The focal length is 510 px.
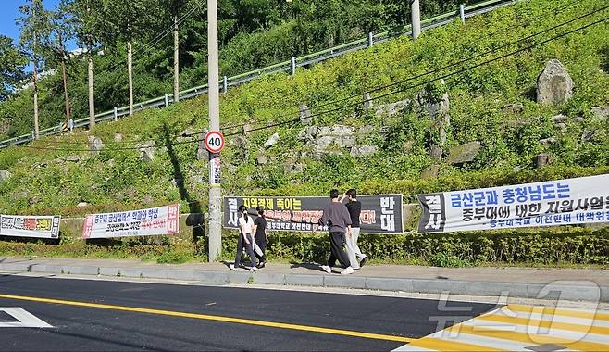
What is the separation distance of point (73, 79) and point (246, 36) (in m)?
19.0

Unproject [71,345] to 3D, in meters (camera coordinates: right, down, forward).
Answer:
(-2.91, 2.11, 6.32)

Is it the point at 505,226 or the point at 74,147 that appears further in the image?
the point at 74,147

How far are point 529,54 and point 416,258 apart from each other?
13296 mm

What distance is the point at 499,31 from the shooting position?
2353cm

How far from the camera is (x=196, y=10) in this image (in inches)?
1505

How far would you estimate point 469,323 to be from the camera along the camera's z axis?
6.53 m

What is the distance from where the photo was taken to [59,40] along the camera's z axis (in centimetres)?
3894

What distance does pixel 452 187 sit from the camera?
11.2 metres

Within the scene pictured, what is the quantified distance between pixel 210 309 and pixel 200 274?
4343mm

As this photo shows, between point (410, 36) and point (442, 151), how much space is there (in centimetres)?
1189

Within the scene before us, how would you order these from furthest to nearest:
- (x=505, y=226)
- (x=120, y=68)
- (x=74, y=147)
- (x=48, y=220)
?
(x=120, y=68) > (x=74, y=147) > (x=48, y=220) > (x=505, y=226)

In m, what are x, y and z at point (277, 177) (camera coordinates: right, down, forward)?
(-1.11, 0.06, 20.56)

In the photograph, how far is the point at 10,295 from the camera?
10.9 m

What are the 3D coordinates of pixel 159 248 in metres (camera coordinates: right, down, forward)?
(-4.94, 2.48, 17.25)

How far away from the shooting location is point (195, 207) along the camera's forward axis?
17.5m

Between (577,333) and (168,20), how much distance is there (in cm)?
3845

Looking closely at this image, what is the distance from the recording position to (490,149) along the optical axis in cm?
1636

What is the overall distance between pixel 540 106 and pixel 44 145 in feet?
113

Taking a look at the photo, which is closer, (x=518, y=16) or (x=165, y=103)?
(x=518, y=16)

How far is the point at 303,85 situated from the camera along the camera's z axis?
28.2m

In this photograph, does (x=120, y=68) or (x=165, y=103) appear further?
(x=120, y=68)

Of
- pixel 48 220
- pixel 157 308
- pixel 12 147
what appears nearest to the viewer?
pixel 157 308
